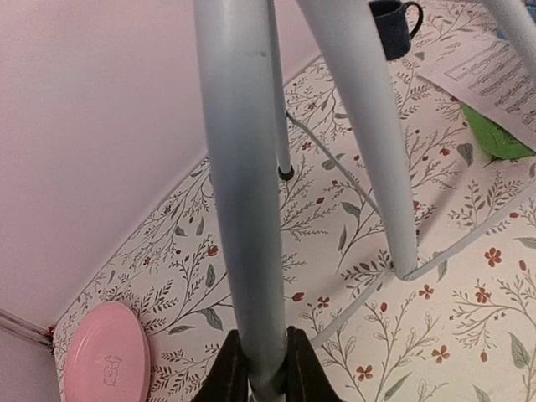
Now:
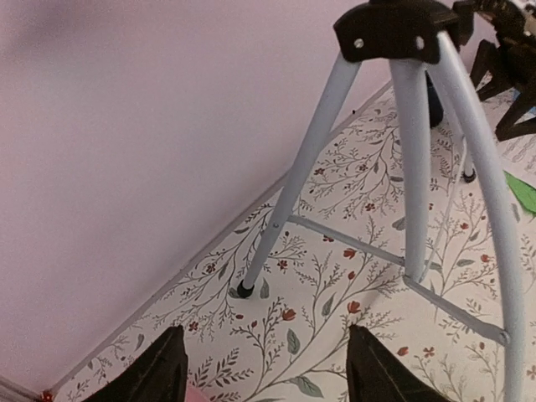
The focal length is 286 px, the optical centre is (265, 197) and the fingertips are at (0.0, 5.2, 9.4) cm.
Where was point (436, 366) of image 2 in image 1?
[327, 318]
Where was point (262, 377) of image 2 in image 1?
[183, 306]
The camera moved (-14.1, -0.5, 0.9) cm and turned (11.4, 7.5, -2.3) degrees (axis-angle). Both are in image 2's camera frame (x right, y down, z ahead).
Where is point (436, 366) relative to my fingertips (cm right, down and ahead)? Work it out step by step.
In image 1: (327, 318)
Lens distortion: too large to triangulate
Depth ≈ 20.3 cm
Right of the camera ≈ 16.1 cm
Down from the camera ≈ 15.9 cm
From the fingertips = (right, down, depth) − fingertips = (16.1, 15.9, 20.3) − (0.0, 5.2, 9.4) = (16.1, 10.7, 10.9) cm
Is that point where the fingertips would close? no
